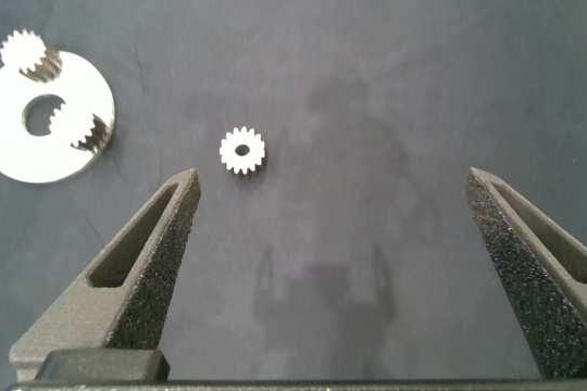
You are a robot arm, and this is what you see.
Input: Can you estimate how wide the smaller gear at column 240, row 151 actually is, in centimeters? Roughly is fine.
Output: 4 cm
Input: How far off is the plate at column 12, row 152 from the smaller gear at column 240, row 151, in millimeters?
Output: 234 mm
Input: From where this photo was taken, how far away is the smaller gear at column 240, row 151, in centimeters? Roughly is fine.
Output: 34 cm
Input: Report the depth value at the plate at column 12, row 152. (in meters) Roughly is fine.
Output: 0.35 m
